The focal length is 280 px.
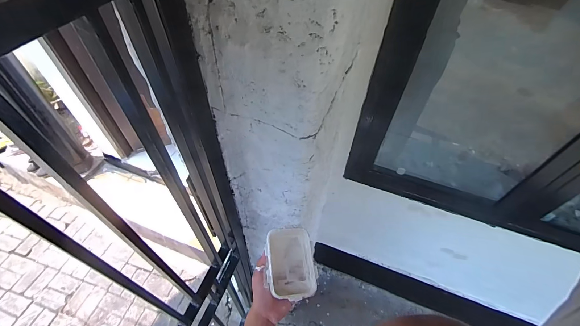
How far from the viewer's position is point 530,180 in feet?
3.119

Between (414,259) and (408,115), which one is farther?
(408,115)

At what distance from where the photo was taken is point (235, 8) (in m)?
0.427

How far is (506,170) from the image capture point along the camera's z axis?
1972 mm

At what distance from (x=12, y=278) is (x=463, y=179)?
3.190 m

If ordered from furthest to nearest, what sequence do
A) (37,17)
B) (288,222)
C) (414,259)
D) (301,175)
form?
(414,259), (288,222), (301,175), (37,17)

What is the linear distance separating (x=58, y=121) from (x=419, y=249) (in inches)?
97.80

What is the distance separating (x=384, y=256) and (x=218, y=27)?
162.2 cm

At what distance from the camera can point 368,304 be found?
1861 mm

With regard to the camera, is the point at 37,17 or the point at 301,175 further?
the point at 301,175

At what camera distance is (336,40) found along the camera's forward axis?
0.423 metres

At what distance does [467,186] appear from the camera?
6.402 ft

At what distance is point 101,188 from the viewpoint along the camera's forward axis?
6.834 feet

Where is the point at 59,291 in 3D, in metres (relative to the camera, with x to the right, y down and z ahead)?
(-1.529, 0.854, 1.838)

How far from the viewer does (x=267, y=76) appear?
0.490 meters

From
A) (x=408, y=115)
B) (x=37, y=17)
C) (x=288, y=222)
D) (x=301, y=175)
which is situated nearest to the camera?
(x=37, y=17)

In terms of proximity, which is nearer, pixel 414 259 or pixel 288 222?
pixel 288 222

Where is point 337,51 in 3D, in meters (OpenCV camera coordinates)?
(0.076, -0.178, 0.442)

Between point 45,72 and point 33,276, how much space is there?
1.376m

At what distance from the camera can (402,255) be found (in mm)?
1622

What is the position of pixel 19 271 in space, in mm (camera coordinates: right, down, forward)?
(-1860, 745, 1903)

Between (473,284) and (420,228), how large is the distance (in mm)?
360

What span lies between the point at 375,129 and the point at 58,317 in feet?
7.214
